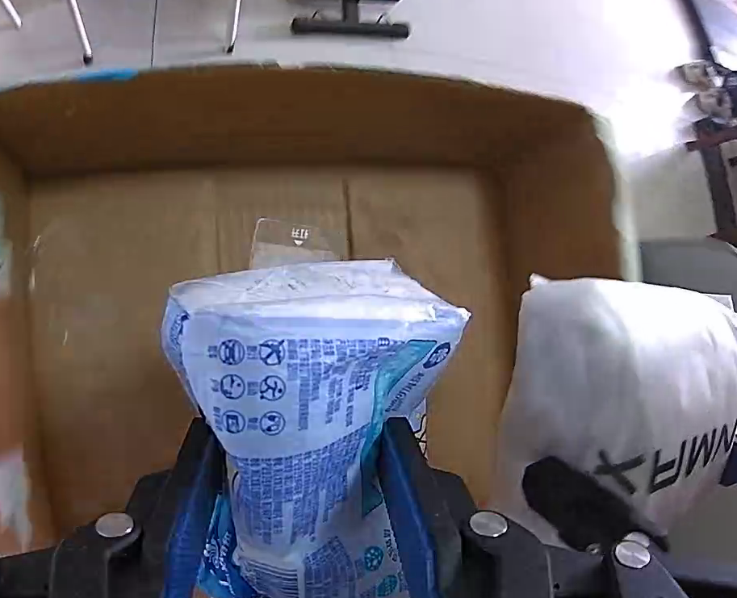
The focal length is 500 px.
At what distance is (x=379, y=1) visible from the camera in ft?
3.594

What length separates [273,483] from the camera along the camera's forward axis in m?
0.094

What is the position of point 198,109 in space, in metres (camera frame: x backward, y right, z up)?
(-0.213, -0.078, 0.091)

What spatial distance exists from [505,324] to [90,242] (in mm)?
280

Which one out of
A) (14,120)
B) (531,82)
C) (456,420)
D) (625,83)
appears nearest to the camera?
(14,120)

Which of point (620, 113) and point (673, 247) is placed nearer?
point (673, 247)

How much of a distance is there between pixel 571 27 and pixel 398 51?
75.8 centimetres

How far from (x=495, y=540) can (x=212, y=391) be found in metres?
0.058

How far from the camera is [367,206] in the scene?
31.5 cm

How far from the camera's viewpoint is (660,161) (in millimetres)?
1538

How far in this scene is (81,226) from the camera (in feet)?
0.827

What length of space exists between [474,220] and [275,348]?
276 millimetres

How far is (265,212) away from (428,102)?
0.118m

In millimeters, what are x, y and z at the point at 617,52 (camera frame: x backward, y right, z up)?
(-1519, 963, 904)

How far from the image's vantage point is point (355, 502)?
0.339ft

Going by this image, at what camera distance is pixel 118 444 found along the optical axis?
9.95 inches

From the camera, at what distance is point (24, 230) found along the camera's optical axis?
0.762 ft

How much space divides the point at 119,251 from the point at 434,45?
120.3cm

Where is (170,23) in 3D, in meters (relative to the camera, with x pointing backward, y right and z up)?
(-0.970, -0.444, 0.659)

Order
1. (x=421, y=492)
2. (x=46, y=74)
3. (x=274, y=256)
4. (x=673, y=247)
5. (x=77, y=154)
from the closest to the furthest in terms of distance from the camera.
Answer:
(x=421, y=492) → (x=77, y=154) → (x=274, y=256) → (x=673, y=247) → (x=46, y=74)

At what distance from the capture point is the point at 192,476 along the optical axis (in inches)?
3.29

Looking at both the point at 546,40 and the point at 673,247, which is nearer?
the point at 673,247

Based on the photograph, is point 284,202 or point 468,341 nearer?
point 284,202
